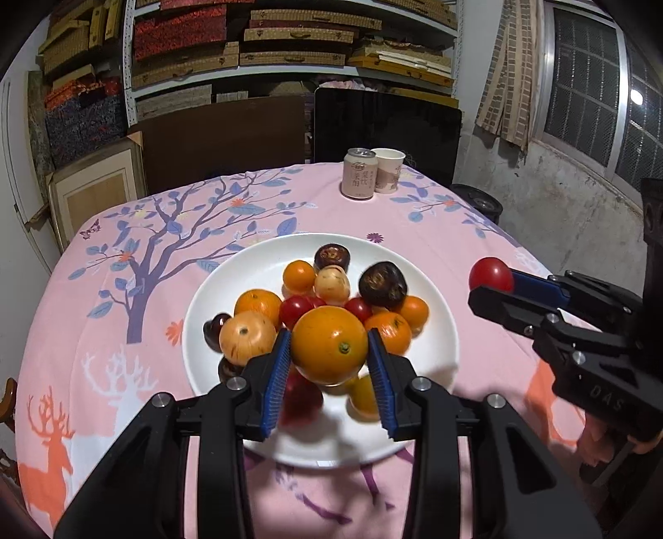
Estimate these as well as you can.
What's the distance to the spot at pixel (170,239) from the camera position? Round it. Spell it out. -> thirty-five centimetres
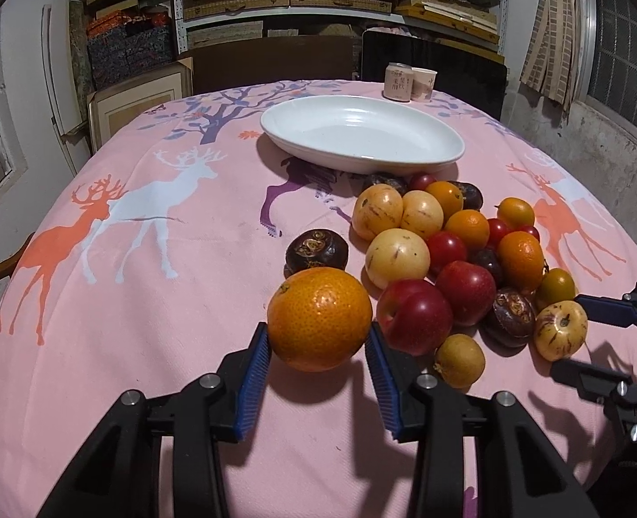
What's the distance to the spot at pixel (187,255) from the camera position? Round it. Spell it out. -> eighteen centimetres
